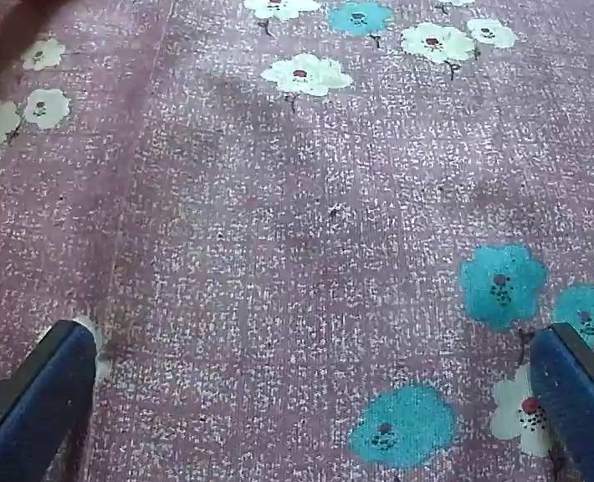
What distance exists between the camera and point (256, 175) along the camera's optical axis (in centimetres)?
14.0

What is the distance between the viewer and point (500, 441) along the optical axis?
0.337 ft

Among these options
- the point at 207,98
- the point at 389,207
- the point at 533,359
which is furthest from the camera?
the point at 207,98

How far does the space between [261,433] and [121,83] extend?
118 mm

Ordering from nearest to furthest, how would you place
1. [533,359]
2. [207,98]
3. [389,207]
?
1. [533,359]
2. [389,207]
3. [207,98]

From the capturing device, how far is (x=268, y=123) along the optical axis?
0.149m

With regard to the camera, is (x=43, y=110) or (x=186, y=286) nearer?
(x=186, y=286)

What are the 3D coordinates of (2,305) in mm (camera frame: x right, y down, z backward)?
(-78, 19, -120)

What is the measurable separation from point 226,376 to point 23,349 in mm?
53

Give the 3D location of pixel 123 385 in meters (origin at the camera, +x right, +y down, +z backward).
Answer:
(-0.040, 0.034, -0.111)

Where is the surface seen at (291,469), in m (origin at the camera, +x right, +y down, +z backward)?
(-0.001, 0.049, -0.103)

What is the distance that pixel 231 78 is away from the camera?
159mm

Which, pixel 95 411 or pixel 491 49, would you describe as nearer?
pixel 95 411

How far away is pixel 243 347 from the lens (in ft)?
0.381

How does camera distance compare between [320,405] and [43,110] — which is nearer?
[320,405]

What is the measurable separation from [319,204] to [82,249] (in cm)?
6.4

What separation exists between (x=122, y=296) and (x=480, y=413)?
0.089 meters

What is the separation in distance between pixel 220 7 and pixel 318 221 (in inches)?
4.00

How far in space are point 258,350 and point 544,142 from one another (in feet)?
0.346

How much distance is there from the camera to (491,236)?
12.9cm

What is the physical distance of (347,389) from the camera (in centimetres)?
11.1

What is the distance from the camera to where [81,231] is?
0.431 feet

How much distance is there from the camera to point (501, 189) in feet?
0.446
